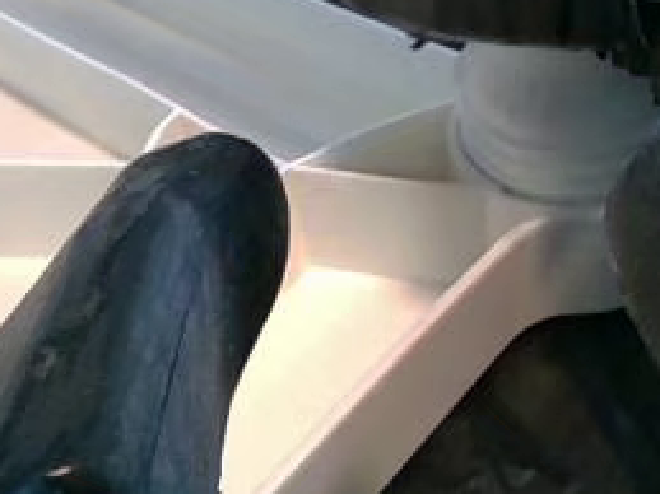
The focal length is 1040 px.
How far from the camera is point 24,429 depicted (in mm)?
63

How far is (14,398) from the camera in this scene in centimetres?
6.5

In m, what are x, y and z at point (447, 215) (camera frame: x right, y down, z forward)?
(0.023, -0.006, 0.200)

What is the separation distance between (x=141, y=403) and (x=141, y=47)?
0.23 meters

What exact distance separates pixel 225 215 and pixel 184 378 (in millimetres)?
20

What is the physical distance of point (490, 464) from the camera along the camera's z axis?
7.49 inches

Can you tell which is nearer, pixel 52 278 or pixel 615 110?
pixel 52 278

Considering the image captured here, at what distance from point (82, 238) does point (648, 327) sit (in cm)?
5.2

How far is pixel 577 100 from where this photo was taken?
0.18 meters

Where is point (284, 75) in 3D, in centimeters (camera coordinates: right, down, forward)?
(-1.1, -4.3, 25.6)

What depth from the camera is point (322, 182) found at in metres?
0.20

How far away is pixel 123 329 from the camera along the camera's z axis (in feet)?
0.23

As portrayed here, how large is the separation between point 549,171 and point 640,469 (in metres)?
0.05

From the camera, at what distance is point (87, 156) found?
25.0cm

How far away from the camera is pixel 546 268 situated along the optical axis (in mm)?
199

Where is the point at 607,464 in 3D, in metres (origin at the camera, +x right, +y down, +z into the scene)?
(0.049, 0.038, 0.186)

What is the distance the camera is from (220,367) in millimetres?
82

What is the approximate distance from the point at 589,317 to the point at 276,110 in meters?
0.10

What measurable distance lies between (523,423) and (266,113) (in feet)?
0.34
